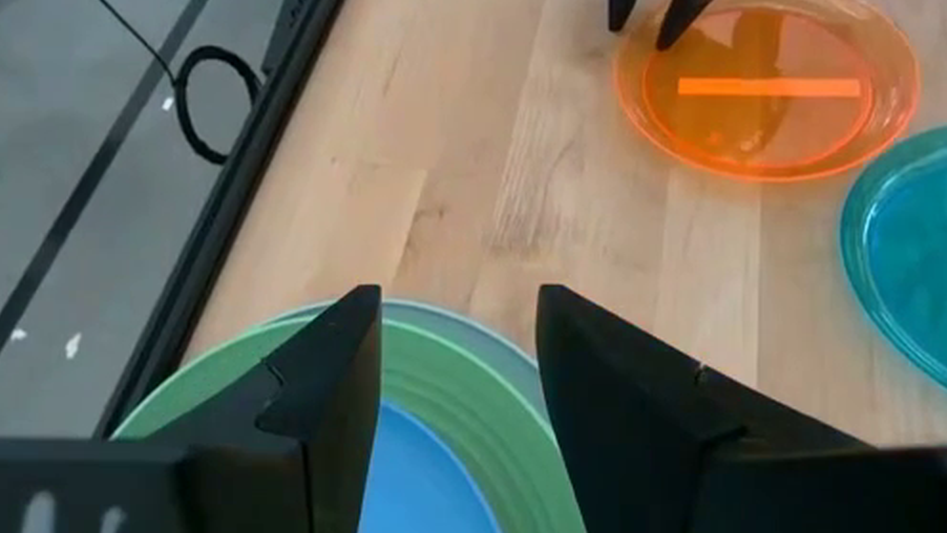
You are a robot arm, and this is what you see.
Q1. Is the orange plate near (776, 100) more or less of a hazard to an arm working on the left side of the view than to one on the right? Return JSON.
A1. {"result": "less"}

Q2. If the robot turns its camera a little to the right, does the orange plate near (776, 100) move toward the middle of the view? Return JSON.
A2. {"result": "yes"}

